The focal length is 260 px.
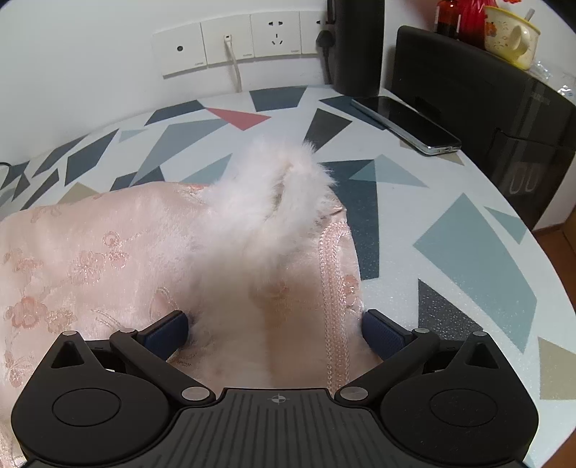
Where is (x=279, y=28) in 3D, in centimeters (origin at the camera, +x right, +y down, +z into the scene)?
(0.7, -38.6, 34.8)

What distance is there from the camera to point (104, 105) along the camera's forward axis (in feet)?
1.303

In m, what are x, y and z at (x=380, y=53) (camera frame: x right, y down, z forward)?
(0.173, -0.326, 0.329)

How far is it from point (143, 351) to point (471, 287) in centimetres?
19.6

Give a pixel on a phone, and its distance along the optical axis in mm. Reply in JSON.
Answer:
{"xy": [407, 124], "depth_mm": 291}

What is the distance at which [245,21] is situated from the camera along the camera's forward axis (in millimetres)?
333

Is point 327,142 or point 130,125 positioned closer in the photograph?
point 327,142

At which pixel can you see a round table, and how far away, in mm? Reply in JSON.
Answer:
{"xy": [468, 259], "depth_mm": 166}

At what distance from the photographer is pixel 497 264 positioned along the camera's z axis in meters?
0.160

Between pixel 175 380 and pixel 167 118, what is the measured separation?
1.437 ft

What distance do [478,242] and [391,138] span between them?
0.173m

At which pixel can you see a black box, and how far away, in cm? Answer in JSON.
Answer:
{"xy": [478, 107], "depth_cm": 24.0}

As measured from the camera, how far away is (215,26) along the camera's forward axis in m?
0.332

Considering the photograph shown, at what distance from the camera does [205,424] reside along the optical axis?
46 mm

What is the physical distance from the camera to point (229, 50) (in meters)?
0.371

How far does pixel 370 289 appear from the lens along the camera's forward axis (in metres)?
0.161

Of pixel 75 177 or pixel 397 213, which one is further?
pixel 75 177

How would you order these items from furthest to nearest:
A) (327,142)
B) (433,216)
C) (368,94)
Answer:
(368,94)
(327,142)
(433,216)

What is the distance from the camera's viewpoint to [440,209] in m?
0.203

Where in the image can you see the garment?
(90,252)

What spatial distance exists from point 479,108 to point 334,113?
20.9cm
